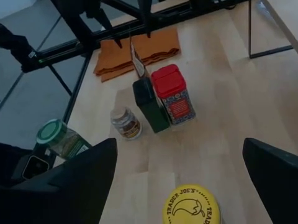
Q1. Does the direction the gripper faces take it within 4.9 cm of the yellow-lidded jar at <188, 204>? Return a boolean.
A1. false

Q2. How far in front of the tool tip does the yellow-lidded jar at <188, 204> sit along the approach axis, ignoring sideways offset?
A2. 3.6 cm

